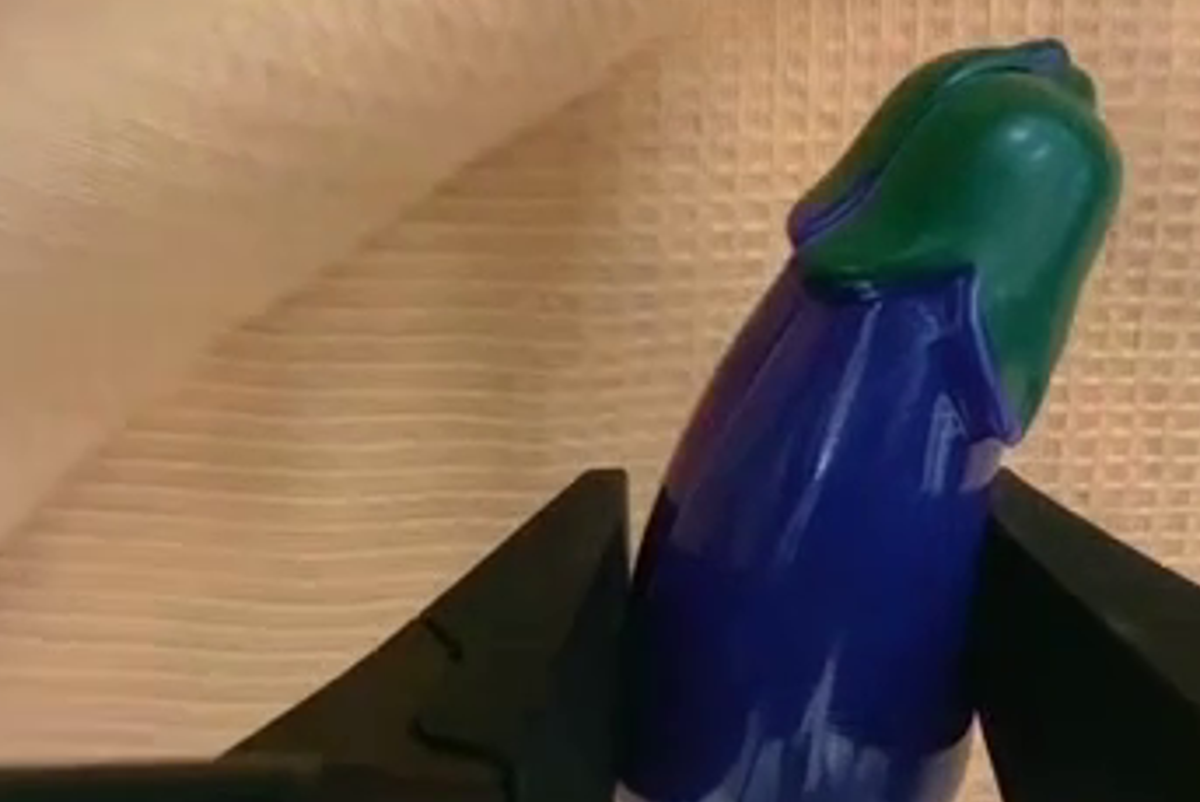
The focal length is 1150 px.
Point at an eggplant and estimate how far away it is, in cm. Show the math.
Position in the image: (795, 695)
Endpoints: (694, 416), (985, 494)
Size in the image = √((985 - 694)² + (494 - 416)²) = 301 px
Real size ≈ 2.4 cm
Distance = focal length · real size / size in the image = 1150 · 2.4 / 301 = 9.2 cm
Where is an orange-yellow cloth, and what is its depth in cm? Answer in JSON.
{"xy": [243, 64], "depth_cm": 11.0}
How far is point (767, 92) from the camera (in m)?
0.14
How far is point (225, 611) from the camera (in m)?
0.15
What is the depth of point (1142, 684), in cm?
6.9
